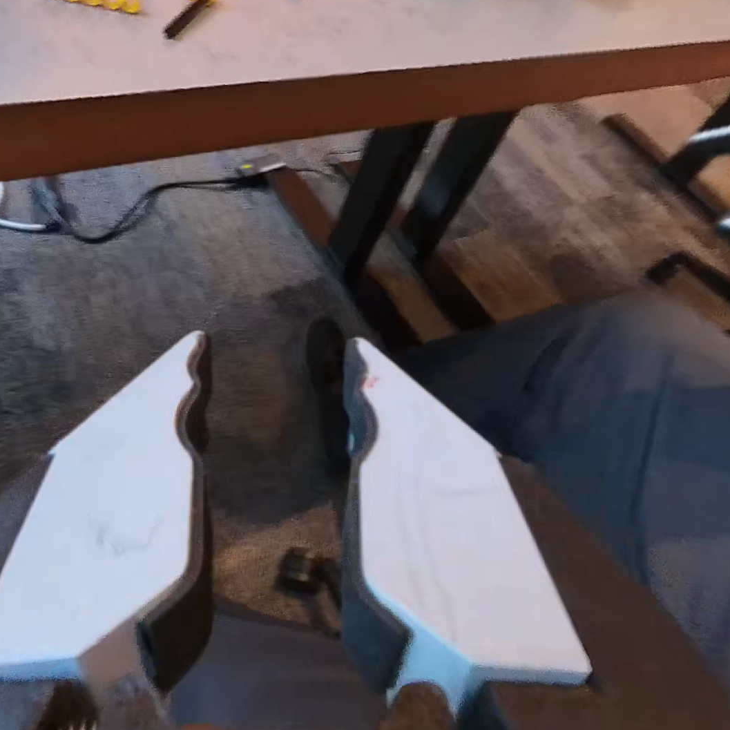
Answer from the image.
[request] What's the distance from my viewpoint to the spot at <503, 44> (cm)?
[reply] About 33.8 centimetres.
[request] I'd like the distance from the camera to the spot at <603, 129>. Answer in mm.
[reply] About 1909 millimetres.
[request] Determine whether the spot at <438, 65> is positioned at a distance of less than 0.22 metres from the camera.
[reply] No.
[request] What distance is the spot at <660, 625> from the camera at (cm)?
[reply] About 7.2 centimetres.
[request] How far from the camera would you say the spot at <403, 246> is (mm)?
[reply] About 1264 millimetres.
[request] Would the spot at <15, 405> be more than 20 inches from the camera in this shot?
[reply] Yes.
